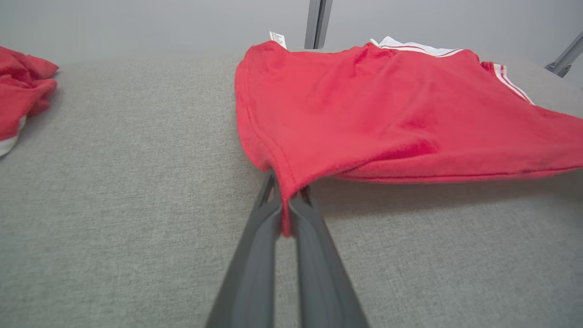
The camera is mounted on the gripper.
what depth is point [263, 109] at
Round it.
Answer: It's roughly 9 inches from the lens.
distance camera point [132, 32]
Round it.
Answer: The camera is 22 inches from point [132, 32].
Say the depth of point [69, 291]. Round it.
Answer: I'd estimate 5 inches.
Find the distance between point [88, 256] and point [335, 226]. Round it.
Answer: I get 7 inches.
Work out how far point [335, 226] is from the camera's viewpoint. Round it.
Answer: Looks like 7 inches.
